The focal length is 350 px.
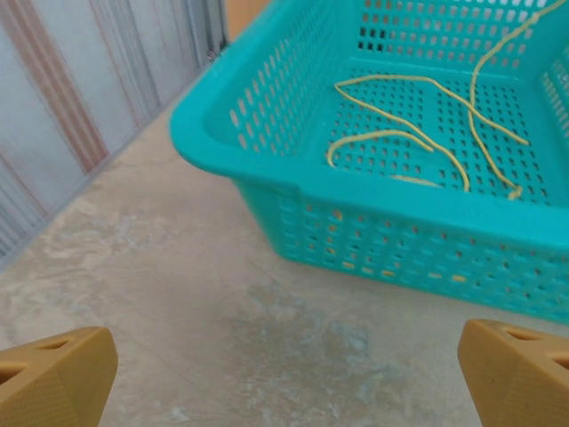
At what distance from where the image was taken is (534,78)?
1.103 ft

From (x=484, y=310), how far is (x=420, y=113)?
19.2cm

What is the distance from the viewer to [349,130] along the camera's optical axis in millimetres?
300

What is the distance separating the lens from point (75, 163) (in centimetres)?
33.2

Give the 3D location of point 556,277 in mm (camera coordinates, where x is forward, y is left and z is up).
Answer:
(140, -112, -27)

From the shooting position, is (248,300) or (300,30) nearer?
(248,300)

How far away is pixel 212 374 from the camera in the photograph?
0.570 ft

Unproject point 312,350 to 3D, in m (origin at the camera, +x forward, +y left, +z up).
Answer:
(0.181, -0.017, -0.073)

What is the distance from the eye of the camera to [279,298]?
0.661 feet

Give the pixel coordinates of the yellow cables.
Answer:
[409,133]

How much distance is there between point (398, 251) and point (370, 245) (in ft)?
0.042

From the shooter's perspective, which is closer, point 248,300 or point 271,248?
point 248,300

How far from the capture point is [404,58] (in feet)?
1.214

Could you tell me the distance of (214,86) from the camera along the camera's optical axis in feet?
0.515

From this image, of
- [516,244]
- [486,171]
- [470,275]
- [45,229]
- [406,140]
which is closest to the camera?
[516,244]

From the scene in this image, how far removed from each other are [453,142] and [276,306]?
0.208 meters

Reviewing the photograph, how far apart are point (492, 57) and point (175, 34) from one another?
362 mm

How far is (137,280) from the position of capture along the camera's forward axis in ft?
0.692
